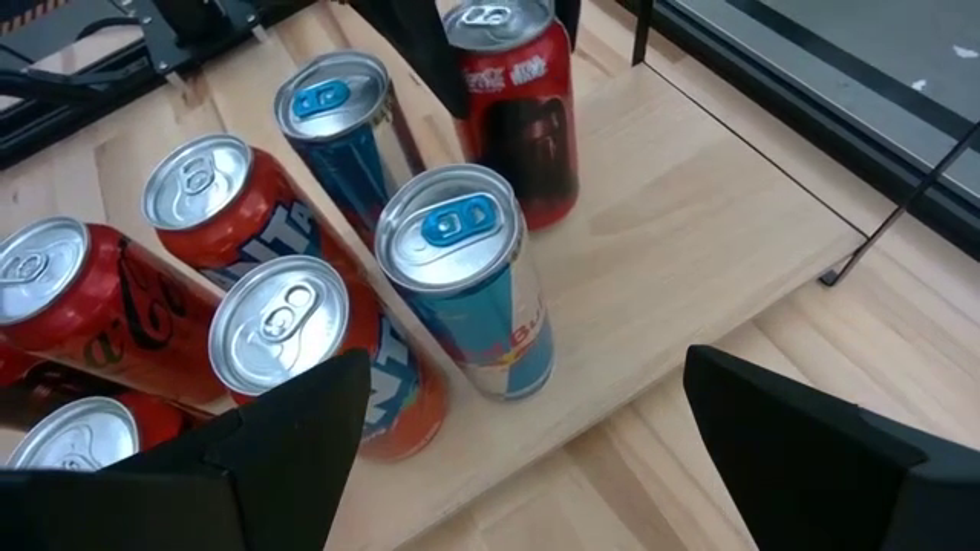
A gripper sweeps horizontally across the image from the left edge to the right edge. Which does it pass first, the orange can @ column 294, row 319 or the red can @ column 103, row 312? the red can
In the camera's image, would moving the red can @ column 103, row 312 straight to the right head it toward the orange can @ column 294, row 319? yes
